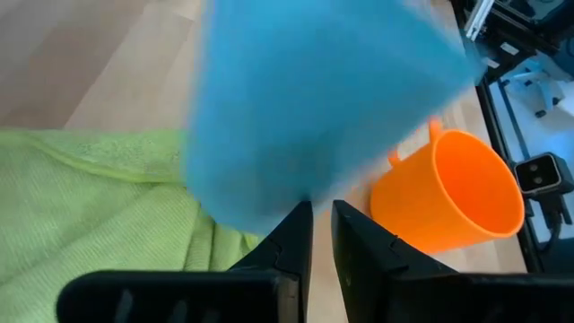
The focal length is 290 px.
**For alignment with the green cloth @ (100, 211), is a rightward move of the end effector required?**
No

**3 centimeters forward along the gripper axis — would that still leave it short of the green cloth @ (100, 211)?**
Yes

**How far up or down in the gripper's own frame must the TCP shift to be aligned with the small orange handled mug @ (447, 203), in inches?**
Move 1.4 inches down.

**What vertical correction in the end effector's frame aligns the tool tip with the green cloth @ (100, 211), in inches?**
It's 1.3 inches down.

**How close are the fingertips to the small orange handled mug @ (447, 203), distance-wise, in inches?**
5.0 inches, roughly.

